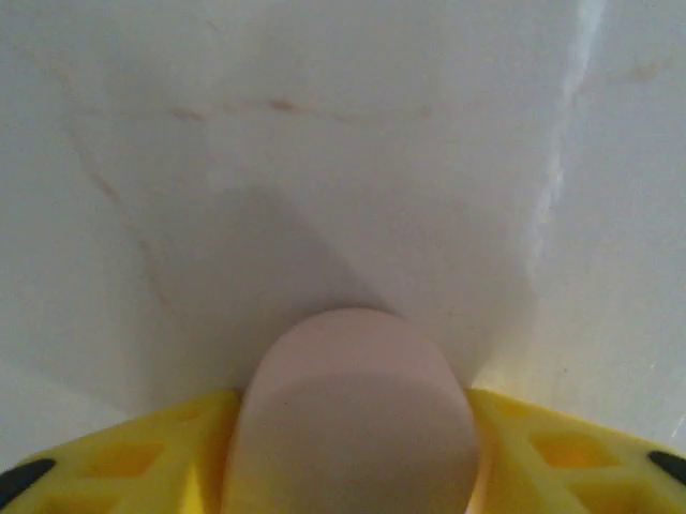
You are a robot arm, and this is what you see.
How far back from the lens is the point at column 155, row 133?
[a] 7.0 cm
[b] 4.8 cm
a
Work out whether the point at column 516, row 397 or the point at column 17, row 165 is the more distant one.
[a] the point at column 516, row 397
[b] the point at column 17, row 165
a
Tell me how far into the scene the point at column 271, row 423 sits, measured from the camera.
[a] 9.5 cm
[b] 6.6 cm
b
Depth estimate for the point at column 622, row 157, please.
[a] 7.2 cm
[b] 3.5 cm
a
Estimate the distance between the camera and the point at column 655, row 133.
[a] 14.3 cm
[b] 7.0 cm
b
